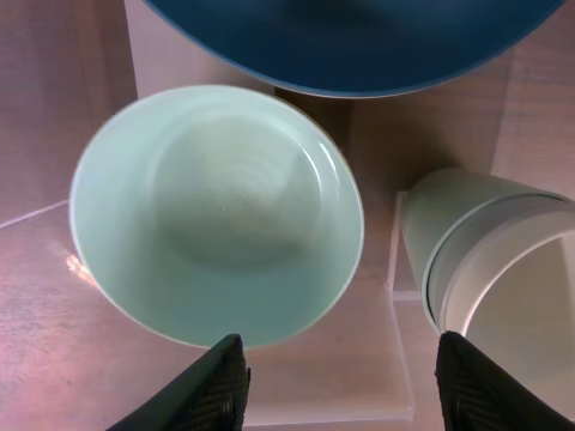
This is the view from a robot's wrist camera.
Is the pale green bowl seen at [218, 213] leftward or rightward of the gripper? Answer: Left, as far as I can tell.
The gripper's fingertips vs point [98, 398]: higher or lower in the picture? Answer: In the picture, the gripper's fingertips appear higher than point [98, 398].
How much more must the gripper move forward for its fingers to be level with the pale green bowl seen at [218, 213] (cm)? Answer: That'd be 14.2 centimeters.
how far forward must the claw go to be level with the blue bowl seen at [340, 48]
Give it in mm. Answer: 116 millimeters from the fingertips.
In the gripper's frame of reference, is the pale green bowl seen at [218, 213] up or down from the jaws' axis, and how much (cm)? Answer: Move 3.0 centimeters down.
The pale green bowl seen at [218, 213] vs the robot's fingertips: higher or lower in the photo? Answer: In the photo, the pale green bowl seen at [218, 213] appears higher than the robot's fingertips.
